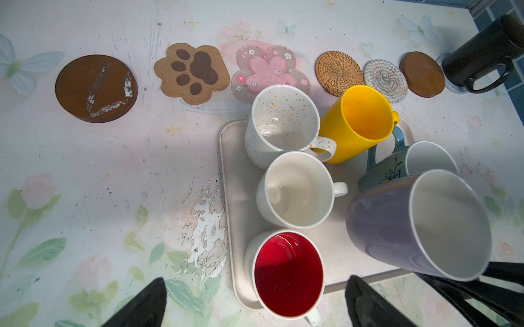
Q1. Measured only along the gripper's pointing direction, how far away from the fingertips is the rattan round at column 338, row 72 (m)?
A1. I'd say 0.368 meters.

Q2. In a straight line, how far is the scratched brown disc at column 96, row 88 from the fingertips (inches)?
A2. Close to 13.9 inches.

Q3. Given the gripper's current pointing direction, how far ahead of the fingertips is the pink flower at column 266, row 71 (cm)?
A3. 33.8 centimeters along the approach axis.

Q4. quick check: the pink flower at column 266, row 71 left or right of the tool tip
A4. Right, judging by the image.

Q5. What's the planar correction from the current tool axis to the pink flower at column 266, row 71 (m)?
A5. Go 0.020 meters right and 0.093 meters up.

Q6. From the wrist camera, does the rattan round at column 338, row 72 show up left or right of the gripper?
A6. Right, no doubt.

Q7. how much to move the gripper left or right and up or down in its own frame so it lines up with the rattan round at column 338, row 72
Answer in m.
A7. Shift 0.172 meters right and 0.091 meters up.

